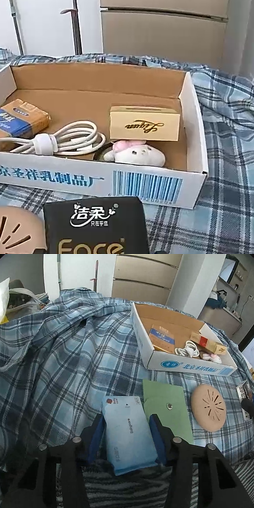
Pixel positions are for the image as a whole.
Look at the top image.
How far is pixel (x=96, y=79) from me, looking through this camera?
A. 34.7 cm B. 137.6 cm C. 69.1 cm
A. 34.7 cm
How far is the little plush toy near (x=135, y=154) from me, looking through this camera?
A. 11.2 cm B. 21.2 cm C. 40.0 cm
B. 21.2 cm
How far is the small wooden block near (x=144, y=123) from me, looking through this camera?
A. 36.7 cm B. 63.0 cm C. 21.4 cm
C. 21.4 cm
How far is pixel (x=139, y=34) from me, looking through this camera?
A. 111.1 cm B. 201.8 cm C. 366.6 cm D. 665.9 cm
A. 111.1 cm
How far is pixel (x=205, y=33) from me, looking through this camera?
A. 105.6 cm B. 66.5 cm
A. 105.6 cm
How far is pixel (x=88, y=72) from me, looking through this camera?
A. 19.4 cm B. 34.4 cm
B. 34.4 cm
